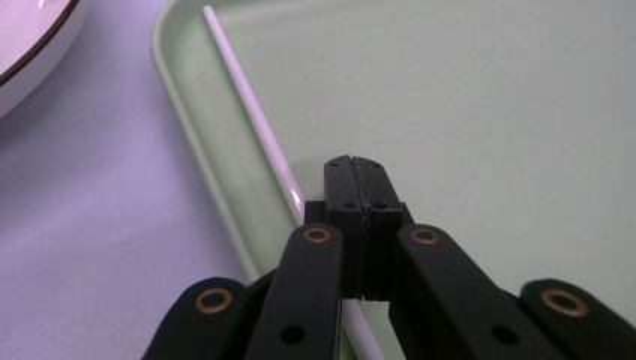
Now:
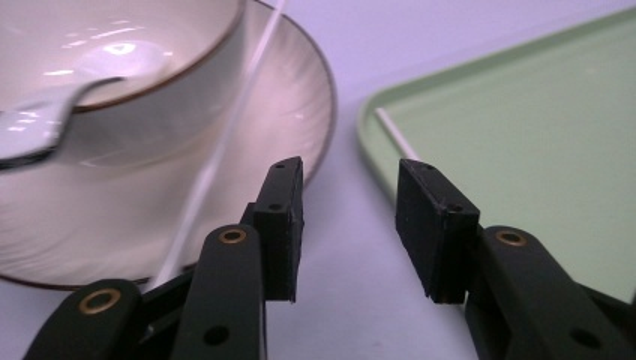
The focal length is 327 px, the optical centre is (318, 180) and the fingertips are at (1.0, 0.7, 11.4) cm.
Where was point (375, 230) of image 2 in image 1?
[163, 185]
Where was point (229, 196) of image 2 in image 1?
out of view
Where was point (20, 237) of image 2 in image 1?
out of view
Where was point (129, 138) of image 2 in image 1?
out of view
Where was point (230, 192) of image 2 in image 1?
out of view
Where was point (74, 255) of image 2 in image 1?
out of view
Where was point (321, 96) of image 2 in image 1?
out of view
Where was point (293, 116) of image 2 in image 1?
[37, 4]
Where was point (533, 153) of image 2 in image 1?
[419, 89]
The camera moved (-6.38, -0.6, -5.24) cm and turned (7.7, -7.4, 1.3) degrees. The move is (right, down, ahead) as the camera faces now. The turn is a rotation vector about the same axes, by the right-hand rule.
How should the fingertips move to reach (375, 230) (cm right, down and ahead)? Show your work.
In image 1: (163, 185)
Lens distortion: small
Without the rotation = (163, 185) rotated by (-7.7, 7.4, -1.3) degrees = (211, 231)
Parallax in x = 211 - 375 = -164 px
Pixels from centre = 211 - 318 = -107 px
Depth = (focal length · move right - pixels from centre · move ahead) / parallax = (327 · (-6.38) - (-107) · (-5.24)) / (-164) = (-2086.26 - 560.68) / (-164) = -2646.94 / (-164) = 16.1 cm
Right of the camera = (x - centre x) · depth / focal length = (375 - 318) · 16.1 / 327 = 2.8 cm
Down from the camera = (y - centre y) · depth / focal length = (230 - 180) · 16.1 / 327 = 2.5 cm
From the fingertips = (right, down, depth) - fingertips = (2.8, 2.5, 16.1) - (1.0, 0.7, 11.4) = (1.8, 1.8, 4.7) cm
Would the fingertips close on that exact spot? no
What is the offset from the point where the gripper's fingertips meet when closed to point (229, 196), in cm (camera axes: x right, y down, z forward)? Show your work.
In image 1: out of view, so can't triangulate
Estimated depth ≈ 16.0 cm
Right of the camera = (x - centre x) · depth / focal length = (229 - 318) · 16.0 / 327 = -4.4 cm
Down from the camera = (y - centre y) · depth / focal length = (196 - 180) · 16.0 / 327 = 0.8 cm
From the fingertips = (right, down, depth) - fingertips = (-4.4, 0.8, 16.0) - (1.0, 0.7, 11.4) = (-5.4, 0.1, 4.6) cm
Would the fingertips close on that exact spot? no
